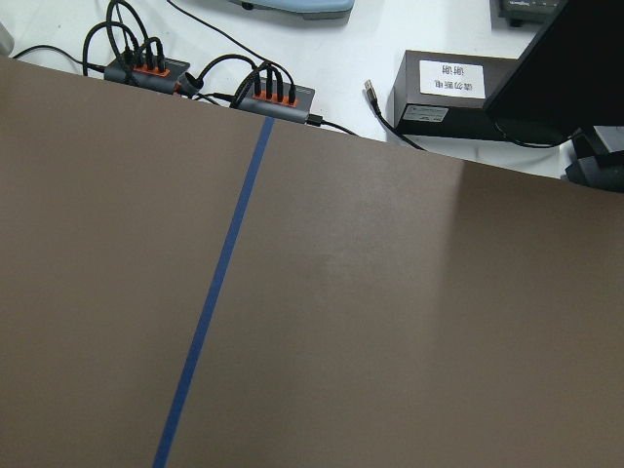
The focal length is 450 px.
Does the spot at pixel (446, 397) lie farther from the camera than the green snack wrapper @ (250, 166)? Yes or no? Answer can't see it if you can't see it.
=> can't see it
Locate a black box with one point. Answer can't see it if you can't see it.
=> (458, 93)
Does the spot at pixel (499, 169) lie farther from the camera than the spot at pixel (13, 434)? Yes or no?
=> Yes.
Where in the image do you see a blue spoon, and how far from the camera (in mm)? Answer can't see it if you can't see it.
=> can't see it
